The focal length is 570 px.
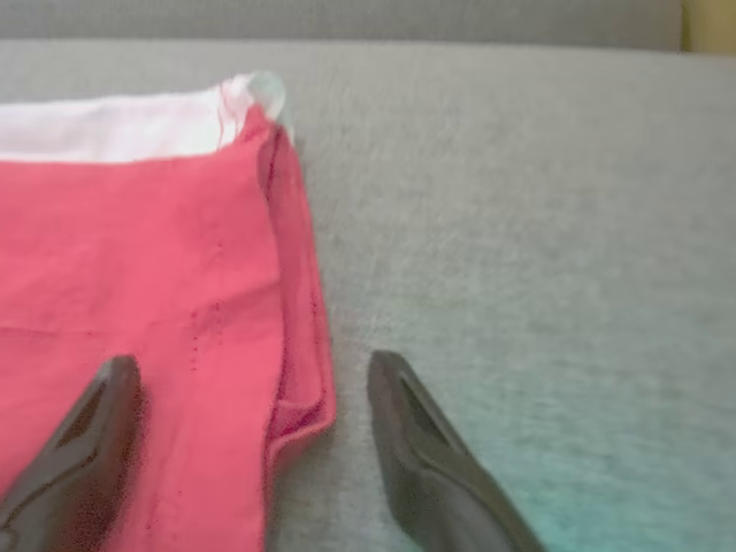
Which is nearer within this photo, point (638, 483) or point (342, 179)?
point (638, 483)

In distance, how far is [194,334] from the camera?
0.335 ft

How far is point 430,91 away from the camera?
190 mm

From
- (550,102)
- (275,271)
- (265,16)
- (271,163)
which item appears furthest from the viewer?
(265,16)

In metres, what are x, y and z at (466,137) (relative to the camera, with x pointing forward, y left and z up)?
(0.170, -0.026, 0.038)

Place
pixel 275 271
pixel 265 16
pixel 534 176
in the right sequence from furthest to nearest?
pixel 265 16, pixel 534 176, pixel 275 271

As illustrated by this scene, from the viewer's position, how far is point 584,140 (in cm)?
17.0

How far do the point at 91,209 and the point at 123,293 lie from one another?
28 millimetres

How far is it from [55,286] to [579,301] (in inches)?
4.25

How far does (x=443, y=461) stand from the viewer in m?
0.083

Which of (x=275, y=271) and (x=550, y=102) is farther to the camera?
(x=550, y=102)

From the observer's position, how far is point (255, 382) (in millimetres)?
96

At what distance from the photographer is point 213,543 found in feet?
0.251

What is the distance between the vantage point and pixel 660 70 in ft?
0.672

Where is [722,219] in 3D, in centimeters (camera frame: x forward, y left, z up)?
(14.9, -8.0, 1.2)

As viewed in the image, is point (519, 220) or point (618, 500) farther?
point (519, 220)

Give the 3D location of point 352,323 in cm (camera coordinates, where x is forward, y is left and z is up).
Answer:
(11.8, 0.3, -1.0)

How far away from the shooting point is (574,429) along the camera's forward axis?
0.105 meters

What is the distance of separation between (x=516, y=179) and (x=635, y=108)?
5.5 centimetres

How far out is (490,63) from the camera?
0.207 metres

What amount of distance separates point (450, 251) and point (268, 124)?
0.172 ft

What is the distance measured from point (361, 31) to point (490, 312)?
29.6cm

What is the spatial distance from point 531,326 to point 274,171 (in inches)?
2.56
